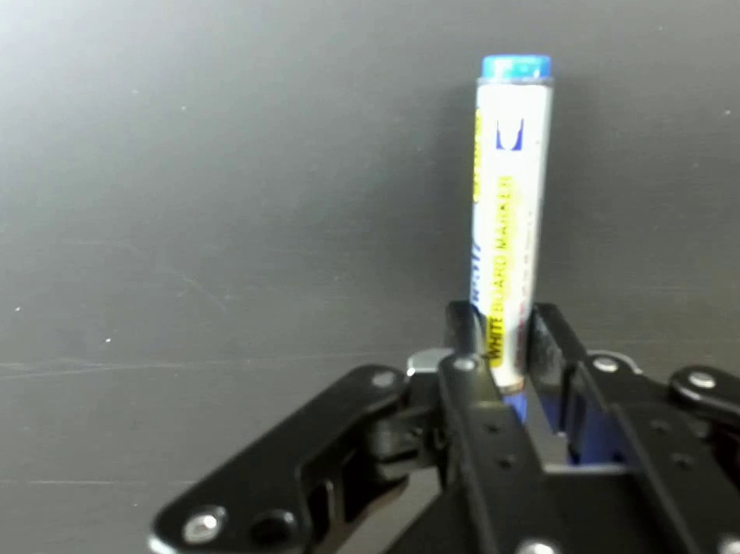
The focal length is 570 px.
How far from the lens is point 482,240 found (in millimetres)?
156

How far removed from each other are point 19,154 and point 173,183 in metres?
0.049

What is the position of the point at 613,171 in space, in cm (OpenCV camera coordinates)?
(7.7, -3.4, 17.8)

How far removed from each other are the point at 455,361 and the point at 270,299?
0.096 metres

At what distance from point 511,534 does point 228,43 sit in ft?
0.508

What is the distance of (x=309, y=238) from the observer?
0.195 m

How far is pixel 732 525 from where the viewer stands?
7.1 cm

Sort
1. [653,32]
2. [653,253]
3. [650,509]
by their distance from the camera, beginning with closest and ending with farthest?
[650,509] < [653,32] < [653,253]

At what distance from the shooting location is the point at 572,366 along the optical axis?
0.131 metres

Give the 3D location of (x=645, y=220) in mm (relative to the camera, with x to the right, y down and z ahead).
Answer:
(90, -19, 183)

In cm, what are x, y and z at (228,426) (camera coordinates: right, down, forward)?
(-5.6, 5.9, 23.0)

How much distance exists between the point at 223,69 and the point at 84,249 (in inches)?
3.17

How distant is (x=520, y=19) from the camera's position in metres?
0.163

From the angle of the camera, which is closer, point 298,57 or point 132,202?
point 298,57

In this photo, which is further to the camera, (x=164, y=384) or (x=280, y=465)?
(x=164, y=384)

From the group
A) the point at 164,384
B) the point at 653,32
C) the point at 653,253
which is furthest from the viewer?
the point at 164,384

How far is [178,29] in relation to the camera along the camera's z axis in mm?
171

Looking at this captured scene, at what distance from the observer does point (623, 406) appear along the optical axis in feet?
0.335

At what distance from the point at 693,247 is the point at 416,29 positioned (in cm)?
11.4

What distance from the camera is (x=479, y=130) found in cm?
14.9

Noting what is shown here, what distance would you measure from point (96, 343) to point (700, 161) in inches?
8.58

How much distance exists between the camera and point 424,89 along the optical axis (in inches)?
6.79

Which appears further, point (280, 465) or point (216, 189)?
point (216, 189)
